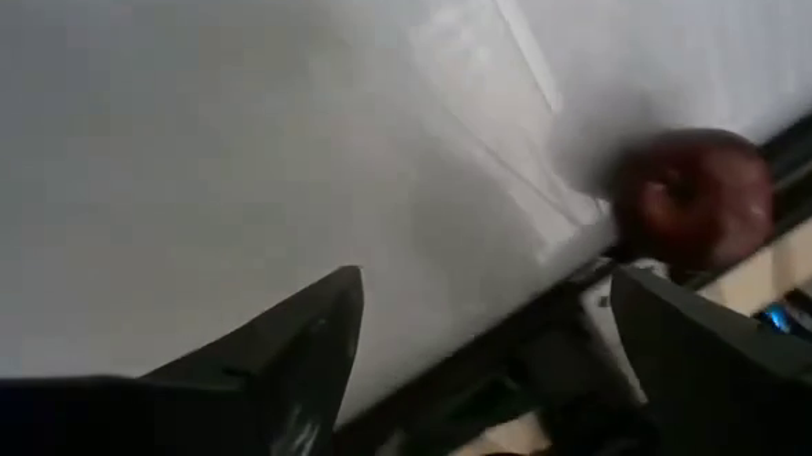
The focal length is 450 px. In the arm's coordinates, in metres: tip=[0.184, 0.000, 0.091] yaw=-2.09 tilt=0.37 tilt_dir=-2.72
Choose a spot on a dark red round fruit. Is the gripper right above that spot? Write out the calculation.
Dark red round fruit: at (694, 179)
Where the gripper would land: (400, 130)
Gap right in the image ≈ 0.124 m
Gap up in the image ≈ -0.022 m
Image right, in the arm's axes = (cos(yaw), sin(yaw)) = (cos(-2.09), sin(-2.09)) = (-0.496, -0.868)
Image up, in the arm's axes = (-sin(yaw), cos(yaw)) = (0.868, -0.496)
Move = gap right * image right + gap up * image up = 0.124 * (-0.496, -0.868) + (-0.022) * (0.868, -0.496) = (-0.081, -0.097) m
Goal = tip + move = (0.184, 0.000) + (-0.081, -0.097) = (0.103, -0.097) m
Length of the move = sqrt((-0.081)^2 + (-0.097)^2) = 0.126 m
Lined up (within 0.02 m)? 0.126 >= 0.02, so no
